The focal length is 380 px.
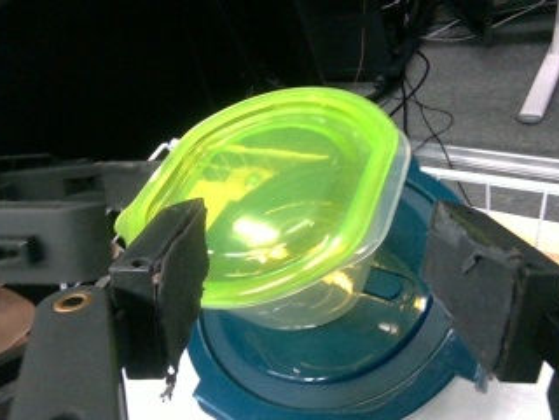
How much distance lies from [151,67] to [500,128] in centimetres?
122.5

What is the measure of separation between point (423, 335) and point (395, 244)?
0.044 m

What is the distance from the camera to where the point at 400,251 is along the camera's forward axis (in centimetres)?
17.3

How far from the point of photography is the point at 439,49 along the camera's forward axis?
1.734 meters

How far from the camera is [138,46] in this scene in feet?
3.989

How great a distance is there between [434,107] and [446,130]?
0.480ft

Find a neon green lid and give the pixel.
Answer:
[276, 184]

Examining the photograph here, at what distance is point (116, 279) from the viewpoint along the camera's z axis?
72mm

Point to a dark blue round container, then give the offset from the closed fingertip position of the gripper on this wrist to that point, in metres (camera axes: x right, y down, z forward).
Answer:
[346, 359], offset (0.018, 0.051, 0.039)

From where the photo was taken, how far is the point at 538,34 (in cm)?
156.2

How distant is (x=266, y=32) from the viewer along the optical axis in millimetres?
1555

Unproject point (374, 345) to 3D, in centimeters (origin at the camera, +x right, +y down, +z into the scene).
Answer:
(3.8, 5.4, 15.1)

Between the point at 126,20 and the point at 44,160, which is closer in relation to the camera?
the point at 44,160

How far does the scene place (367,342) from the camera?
15.3cm

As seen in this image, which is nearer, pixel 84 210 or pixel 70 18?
pixel 84 210

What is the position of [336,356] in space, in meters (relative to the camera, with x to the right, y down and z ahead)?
(0.023, 0.059, 0.154)

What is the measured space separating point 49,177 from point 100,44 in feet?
3.699

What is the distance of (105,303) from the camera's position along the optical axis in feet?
0.229

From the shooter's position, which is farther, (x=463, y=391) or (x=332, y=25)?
(x=332, y=25)
